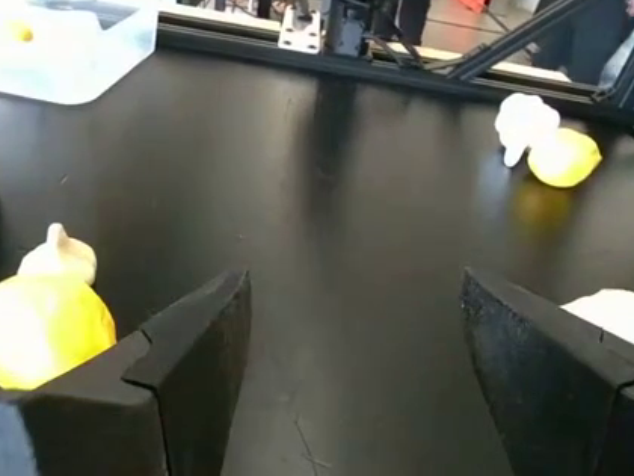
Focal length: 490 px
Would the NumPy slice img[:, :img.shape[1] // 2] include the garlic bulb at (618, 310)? no
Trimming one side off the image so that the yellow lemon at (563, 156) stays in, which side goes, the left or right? left
